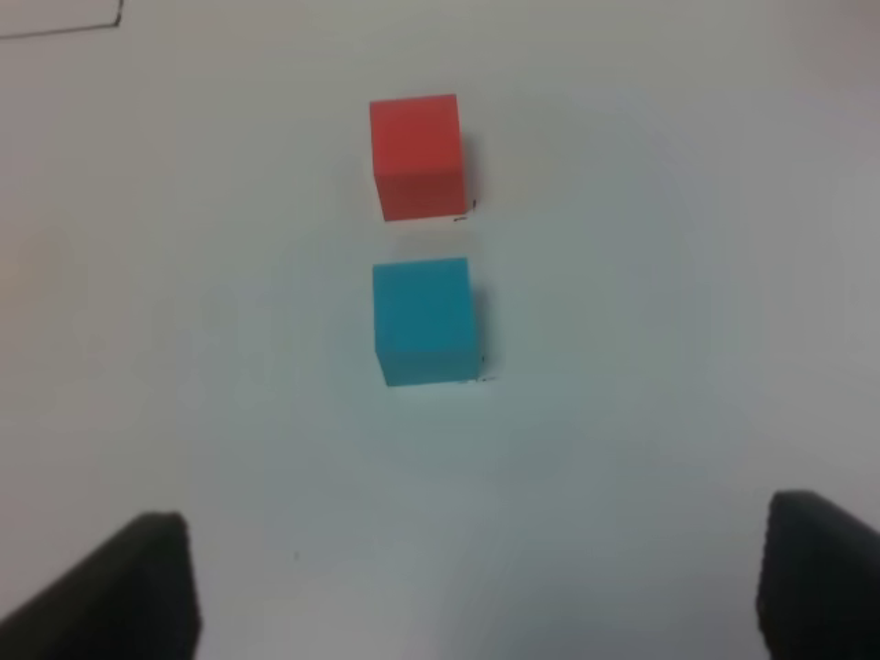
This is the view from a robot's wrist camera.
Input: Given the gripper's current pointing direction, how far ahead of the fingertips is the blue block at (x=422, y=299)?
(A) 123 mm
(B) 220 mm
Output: (B)
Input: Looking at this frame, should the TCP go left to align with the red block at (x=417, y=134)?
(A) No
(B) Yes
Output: (B)
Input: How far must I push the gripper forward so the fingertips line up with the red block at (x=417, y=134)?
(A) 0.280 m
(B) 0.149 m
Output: (A)
